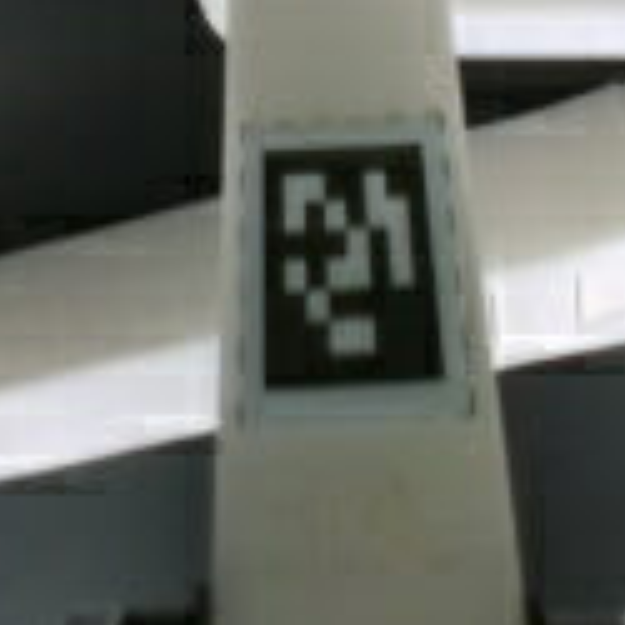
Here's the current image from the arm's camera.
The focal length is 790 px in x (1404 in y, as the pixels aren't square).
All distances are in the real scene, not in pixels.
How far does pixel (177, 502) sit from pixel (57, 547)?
About 1.9 in

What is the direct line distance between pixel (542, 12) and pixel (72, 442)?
About 5.3 in

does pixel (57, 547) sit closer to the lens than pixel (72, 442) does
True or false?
False

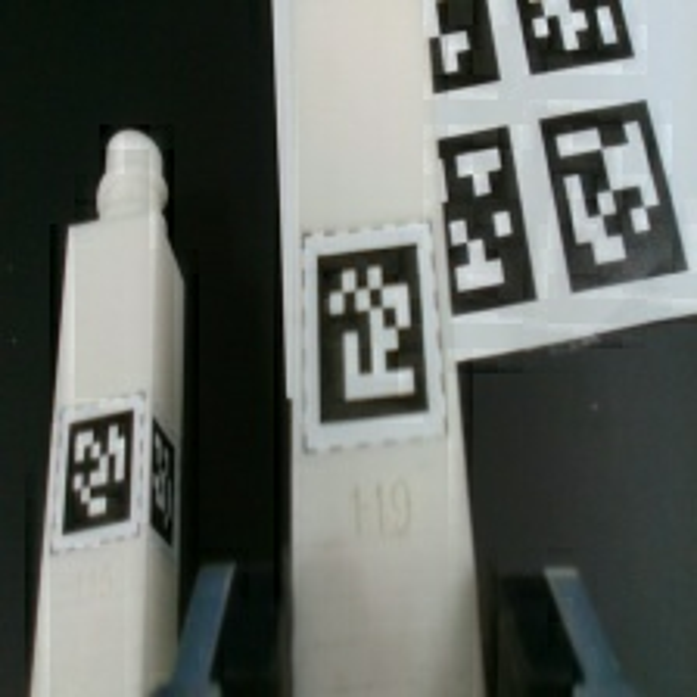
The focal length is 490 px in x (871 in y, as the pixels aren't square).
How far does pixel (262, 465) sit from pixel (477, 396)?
About 3.2 in

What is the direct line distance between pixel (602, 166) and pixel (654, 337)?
About 1.8 in

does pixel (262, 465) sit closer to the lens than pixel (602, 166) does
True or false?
True

